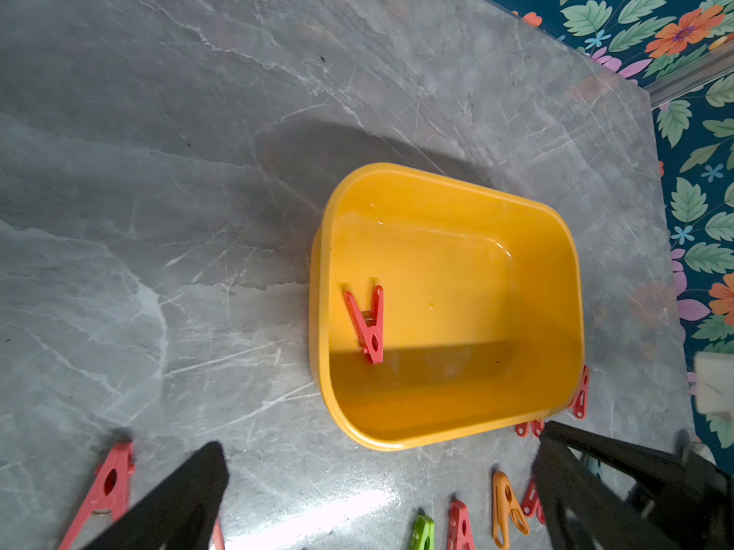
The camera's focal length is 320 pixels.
How far are the gripper fingertips from the single red plastic clothespin located at column 362, row 327?
Approximately 14.6 cm.
